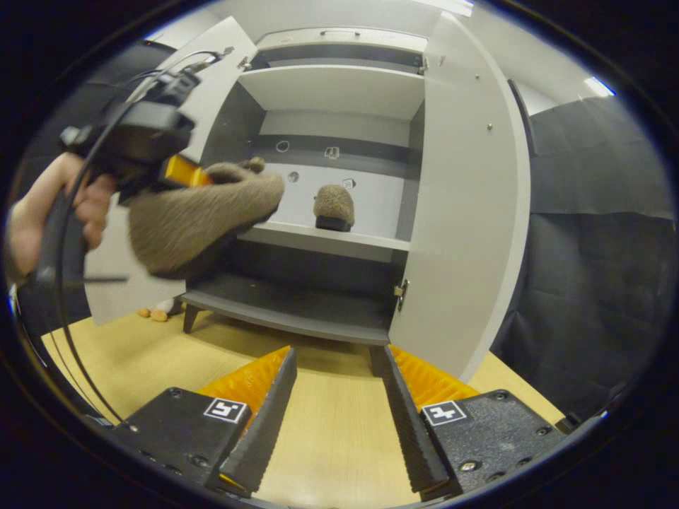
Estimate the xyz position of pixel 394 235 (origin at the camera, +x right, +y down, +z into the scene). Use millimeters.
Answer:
(161, -63, 649)

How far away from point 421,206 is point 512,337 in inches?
41.66

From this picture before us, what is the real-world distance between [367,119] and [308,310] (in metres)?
0.667

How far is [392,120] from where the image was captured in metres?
0.602

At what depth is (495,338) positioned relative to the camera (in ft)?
2.876

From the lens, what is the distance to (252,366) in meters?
0.111

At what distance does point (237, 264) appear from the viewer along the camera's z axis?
680 mm

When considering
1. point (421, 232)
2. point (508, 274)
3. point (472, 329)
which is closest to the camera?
point (508, 274)

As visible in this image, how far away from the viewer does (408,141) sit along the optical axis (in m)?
0.605

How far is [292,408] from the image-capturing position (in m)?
0.298

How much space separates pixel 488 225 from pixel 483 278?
0.050 metres

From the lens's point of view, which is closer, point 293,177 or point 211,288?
point 211,288

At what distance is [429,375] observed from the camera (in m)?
0.099

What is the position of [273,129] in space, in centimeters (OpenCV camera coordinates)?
(-22.2, -48.2, 63.2)

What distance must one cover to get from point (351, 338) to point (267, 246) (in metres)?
0.421

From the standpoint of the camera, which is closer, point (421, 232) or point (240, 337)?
point (421, 232)

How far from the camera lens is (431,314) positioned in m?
0.239

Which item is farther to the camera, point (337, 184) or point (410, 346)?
point (337, 184)

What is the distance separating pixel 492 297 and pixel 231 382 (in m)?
0.179

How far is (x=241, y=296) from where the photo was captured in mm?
486

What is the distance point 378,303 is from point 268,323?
0.305m

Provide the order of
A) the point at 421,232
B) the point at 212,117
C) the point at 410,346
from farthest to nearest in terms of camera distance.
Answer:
1. the point at 212,117
2. the point at 421,232
3. the point at 410,346

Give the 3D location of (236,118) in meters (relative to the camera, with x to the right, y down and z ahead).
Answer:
(-0.290, -0.439, 0.481)
